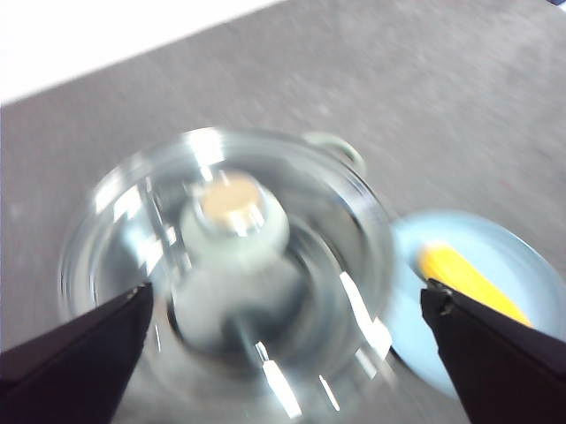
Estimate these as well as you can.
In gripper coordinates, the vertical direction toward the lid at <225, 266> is down.
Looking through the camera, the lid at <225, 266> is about 275 mm away.
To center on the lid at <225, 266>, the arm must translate left.
